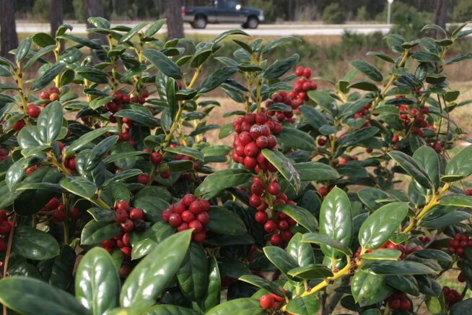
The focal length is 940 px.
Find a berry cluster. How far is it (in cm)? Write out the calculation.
Pixel: (123, 236)
Edges: (120, 274), (128, 201)
Size in the image = √((128 − 120)² + (274 − 201)²) = 73 px
Physical size ≈ 6.5 cm
Depth = focal length × physical size / size in the image = 940 × 6.5 / 73 = 83.7 cm
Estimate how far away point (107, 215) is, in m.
0.838
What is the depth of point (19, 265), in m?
0.844
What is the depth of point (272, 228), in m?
0.860
